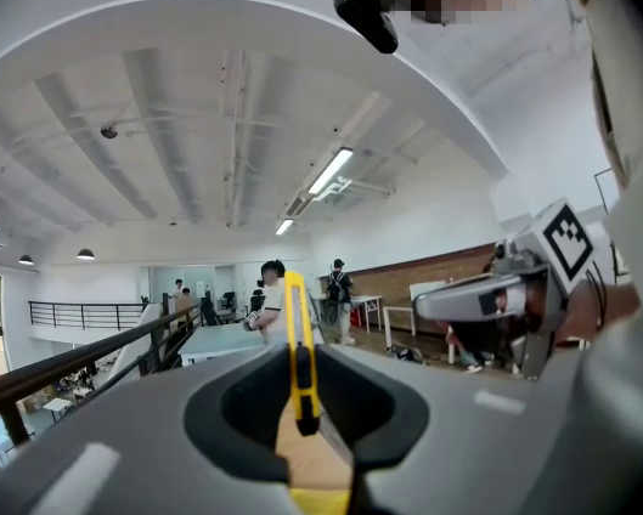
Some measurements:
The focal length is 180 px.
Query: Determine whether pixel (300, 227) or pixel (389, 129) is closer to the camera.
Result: pixel (389, 129)
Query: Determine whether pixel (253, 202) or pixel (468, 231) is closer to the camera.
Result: pixel (468, 231)
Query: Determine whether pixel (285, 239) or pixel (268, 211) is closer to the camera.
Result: pixel (268, 211)
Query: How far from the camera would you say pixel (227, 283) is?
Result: about 559 cm
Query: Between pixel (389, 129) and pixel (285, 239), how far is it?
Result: about 463 cm
